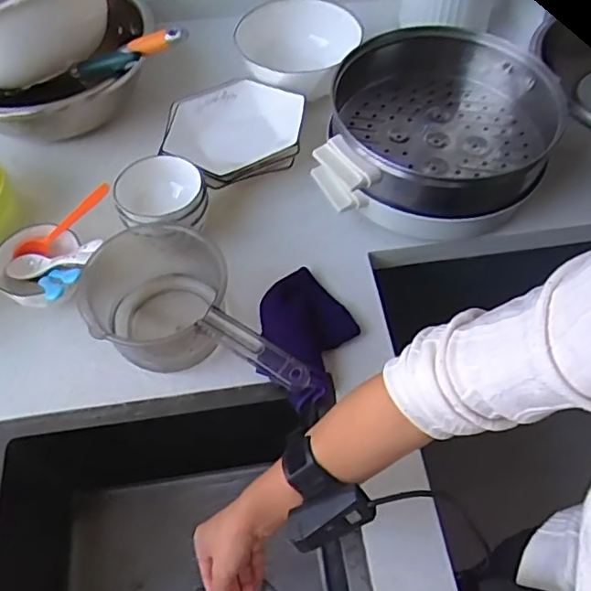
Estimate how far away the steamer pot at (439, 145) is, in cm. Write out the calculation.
Edge pixels: (328, 132), (563, 132)
Real size ≈ 33.6 cm
Size in pixels = 563 - 328 = 235 px
Focal length ≈ 580 px
Distance from the camera = focal length × real size / size in pixels = 580 × 33.6 / 235 = 82.9 cm
